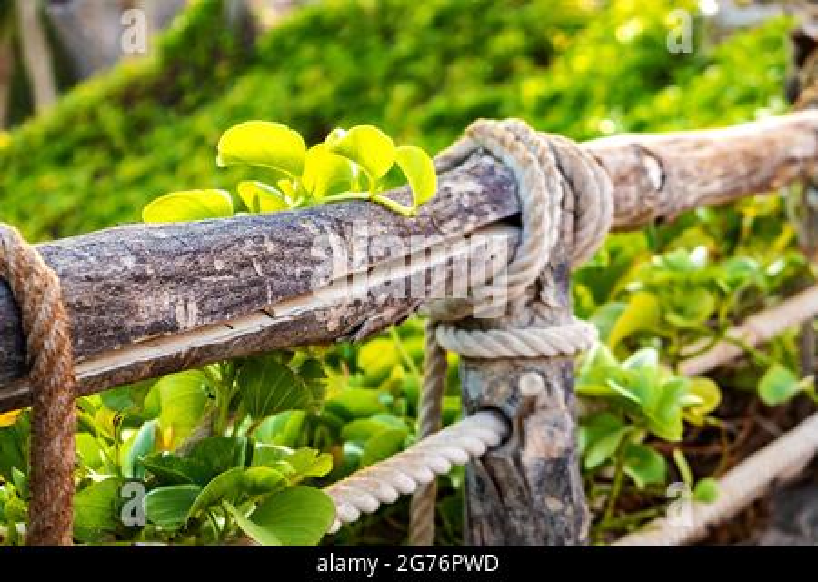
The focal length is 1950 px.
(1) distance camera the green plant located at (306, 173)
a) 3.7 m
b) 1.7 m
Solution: b
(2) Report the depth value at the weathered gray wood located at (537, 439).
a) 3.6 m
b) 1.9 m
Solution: b
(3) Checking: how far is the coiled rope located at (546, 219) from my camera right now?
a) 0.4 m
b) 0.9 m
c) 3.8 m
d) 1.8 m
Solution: d
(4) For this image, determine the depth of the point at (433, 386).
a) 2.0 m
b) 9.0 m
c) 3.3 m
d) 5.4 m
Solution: a
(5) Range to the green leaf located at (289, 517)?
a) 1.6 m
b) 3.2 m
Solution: a
